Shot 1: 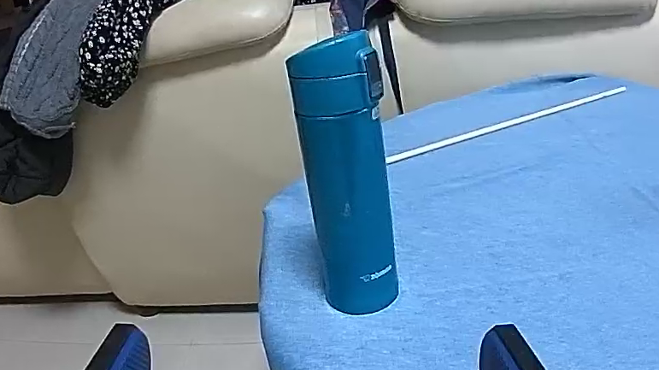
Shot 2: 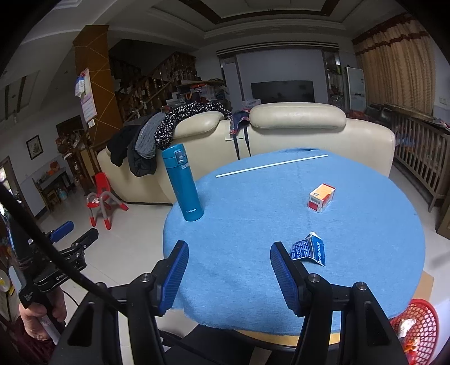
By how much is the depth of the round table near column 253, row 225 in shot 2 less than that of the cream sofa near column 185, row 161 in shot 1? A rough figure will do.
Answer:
61 centimetres
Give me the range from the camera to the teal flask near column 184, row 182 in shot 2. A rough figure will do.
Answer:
around 45 centimetres
